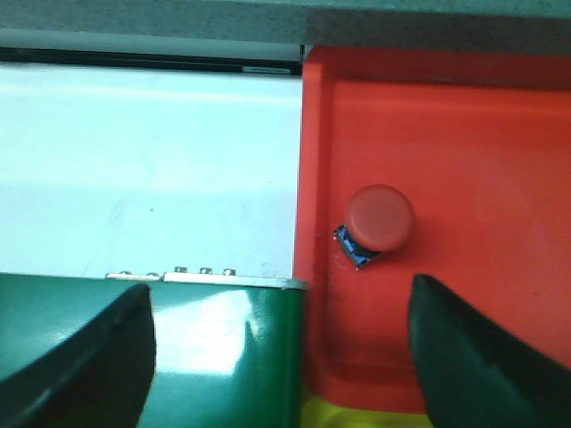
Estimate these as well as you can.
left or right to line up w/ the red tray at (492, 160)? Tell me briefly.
For alignment with the red tray at (492, 160), the direction of travel is right.
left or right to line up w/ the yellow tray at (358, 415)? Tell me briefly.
For alignment with the yellow tray at (358, 415), the direction of travel is right.
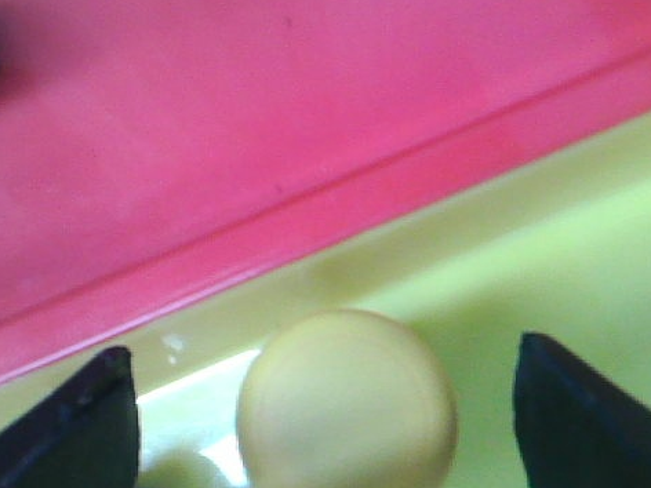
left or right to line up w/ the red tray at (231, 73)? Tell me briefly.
For alignment with the red tray at (231, 73), the direction of travel is left.
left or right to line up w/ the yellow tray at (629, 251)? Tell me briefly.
For alignment with the yellow tray at (629, 251), the direction of travel is right.
